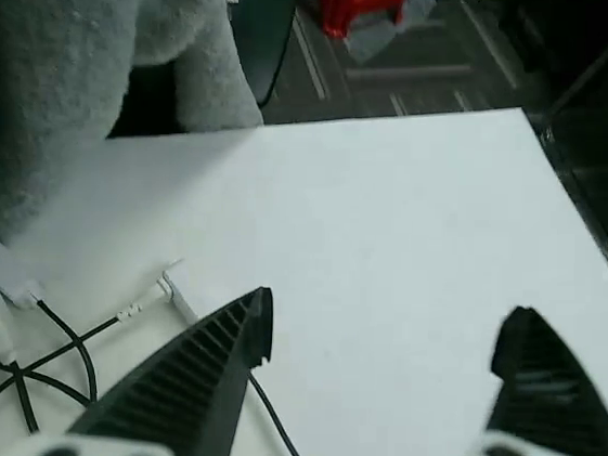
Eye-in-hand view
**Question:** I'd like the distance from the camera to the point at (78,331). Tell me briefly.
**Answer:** Depth: 33.3 cm.

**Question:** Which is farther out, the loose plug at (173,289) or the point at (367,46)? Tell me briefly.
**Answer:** Probably the point at (367,46).

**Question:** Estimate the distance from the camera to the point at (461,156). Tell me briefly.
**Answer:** Approximately 47.0 cm.

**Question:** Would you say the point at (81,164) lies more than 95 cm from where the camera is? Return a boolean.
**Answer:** False

